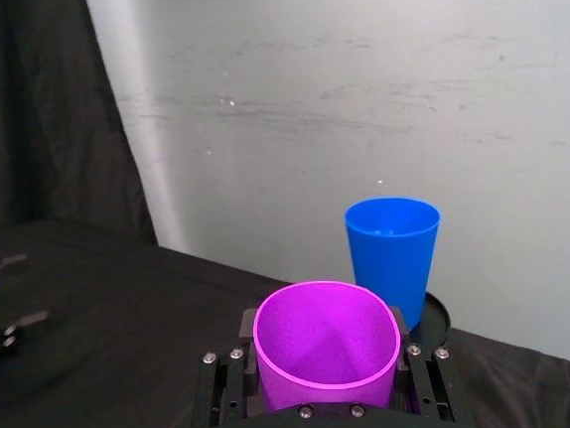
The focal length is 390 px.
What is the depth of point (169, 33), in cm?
83.3
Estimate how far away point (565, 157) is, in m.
0.556
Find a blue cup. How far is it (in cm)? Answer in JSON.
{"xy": [403, 264], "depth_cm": 24.6}
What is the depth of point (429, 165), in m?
0.657
